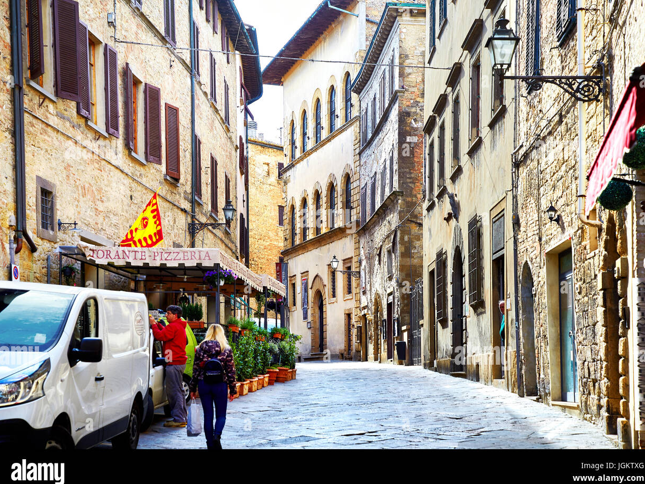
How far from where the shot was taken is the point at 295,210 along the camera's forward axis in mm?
46889

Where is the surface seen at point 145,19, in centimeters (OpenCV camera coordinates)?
(-401, -505, 1925)

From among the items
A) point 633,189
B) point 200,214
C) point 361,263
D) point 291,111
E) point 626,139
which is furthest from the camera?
point 291,111

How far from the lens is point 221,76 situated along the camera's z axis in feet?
95.6

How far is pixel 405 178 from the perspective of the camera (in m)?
29.5

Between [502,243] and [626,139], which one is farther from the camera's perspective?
[502,243]

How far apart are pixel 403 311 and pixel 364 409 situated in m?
17.0

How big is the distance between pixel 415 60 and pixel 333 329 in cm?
1611

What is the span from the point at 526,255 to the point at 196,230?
39.7 feet

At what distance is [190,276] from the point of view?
17.4 metres

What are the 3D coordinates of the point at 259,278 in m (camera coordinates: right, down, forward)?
(-1.43, 0.82, 19.10)

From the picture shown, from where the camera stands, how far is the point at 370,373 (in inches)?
886

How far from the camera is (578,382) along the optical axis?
10462 mm

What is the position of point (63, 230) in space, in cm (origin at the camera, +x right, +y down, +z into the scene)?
(-431, -19, 1412)

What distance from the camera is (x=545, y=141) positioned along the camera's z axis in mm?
11946

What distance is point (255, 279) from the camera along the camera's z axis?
60.6ft

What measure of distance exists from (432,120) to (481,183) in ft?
22.3

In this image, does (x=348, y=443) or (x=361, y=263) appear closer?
(x=348, y=443)

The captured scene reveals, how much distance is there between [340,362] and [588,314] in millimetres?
26469

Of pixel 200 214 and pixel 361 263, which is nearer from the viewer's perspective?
pixel 200 214

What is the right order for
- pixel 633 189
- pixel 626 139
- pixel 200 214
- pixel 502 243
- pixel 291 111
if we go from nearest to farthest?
1. pixel 626 139
2. pixel 633 189
3. pixel 502 243
4. pixel 200 214
5. pixel 291 111

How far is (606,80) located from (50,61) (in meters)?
8.79

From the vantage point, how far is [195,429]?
8.75 meters
